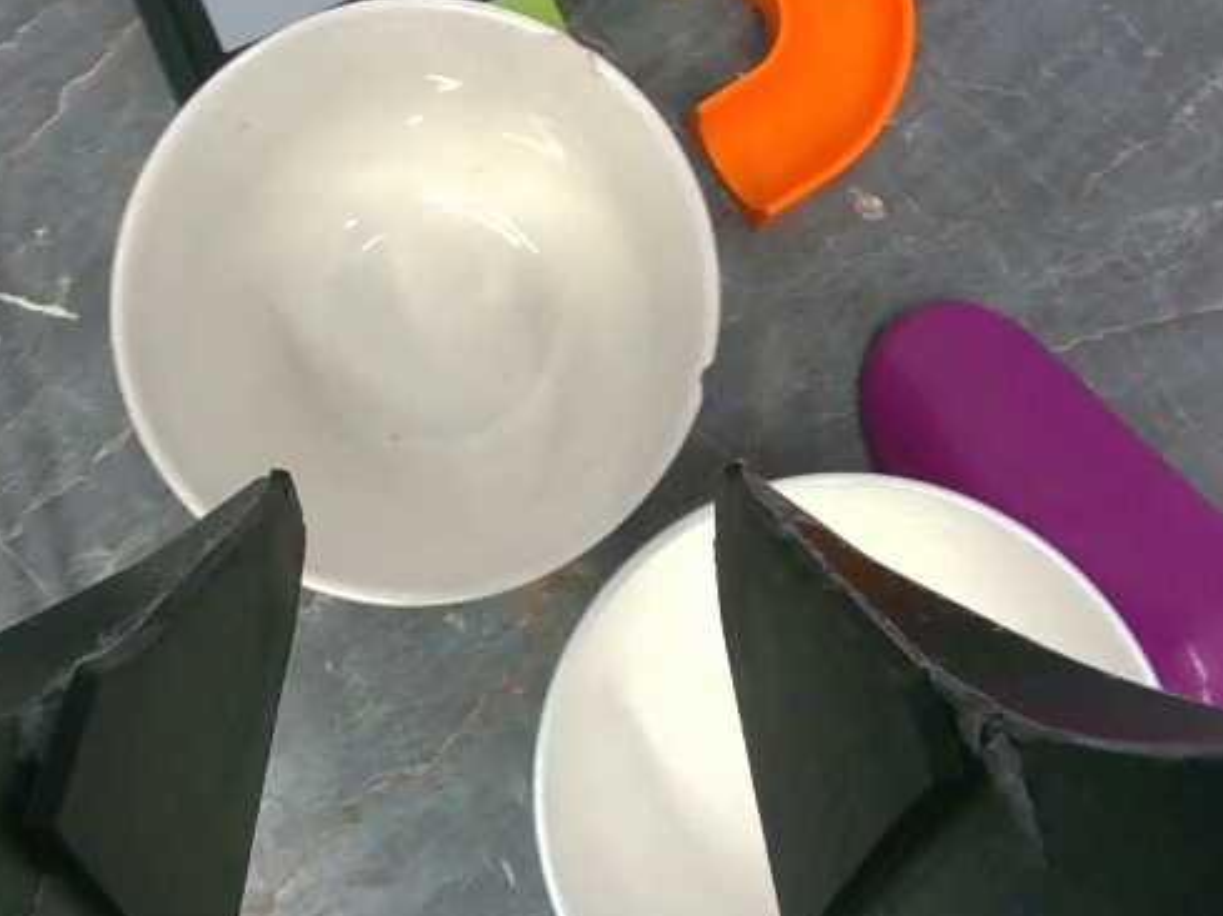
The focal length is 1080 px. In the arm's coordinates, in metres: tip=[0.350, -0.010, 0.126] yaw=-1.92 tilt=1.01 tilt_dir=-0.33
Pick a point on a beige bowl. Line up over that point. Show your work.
Beige bowl: pixel (413, 286)
Going straight down, the gripper lands at: (521, 502)
Gap right in the picture ≈ -0.026 m
Gap up in the picture ≈ 0.051 m
Picture right, in the arm's axes = (cos(yaw), sin(yaw)) = (cos(-1.92), sin(-1.92)) = (-0.342, -0.940)
Picture up, in the arm's axes = (-sin(yaw), cos(yaw)) = (0.940, -0.342)
Move = gap right × picture right + gap up × picture up = -0.026 × (-0.342, -0.940) + 0.051 × (0.940, -0.342) = (0.057, 0.007) m
Target = tip + move = (0.350, -0.010) + (0.057, 0.007) = (0.407, -0.003) m
Length of the move = √(0.057² + 0.007²) = 0.057 m
Lined up to begin with (within 0.02 m)? 0.057 ≥ 0.02, so no
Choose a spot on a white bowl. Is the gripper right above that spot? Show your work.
White bowl: pixel (689, 752)
Going straight down, the gripper lands at: (521, 502)
Gap right in the picture ≈ 0.038 m
Gap up in the picture ≈ -0.057 m
Picture right, in the arm's axes = (cos(yaw), sin(yaw)) = (cos(-1.92), sin(-1.92)) = (-0.342, -0.940)
Picture up, in the arm's axes = (-sin(yaw), cos(yaw)) = (0.940, -0.342)
Move = gap right × picture right + gap up × picture up = 0.038 × (-0.342, -0.940) + (-0.057) × (0.940, -0.342) = (-0.067, -0.016) m
Target = tip + move = (0.350, -0.010) + (-0.067, -0.016) = (0.283, -0.026) m
Length of the move = √((-0.067)² + (-0.016)²) = 0.069 m
Lined up (within 0.02 m)? 0.069 ≥ 0.02, so no
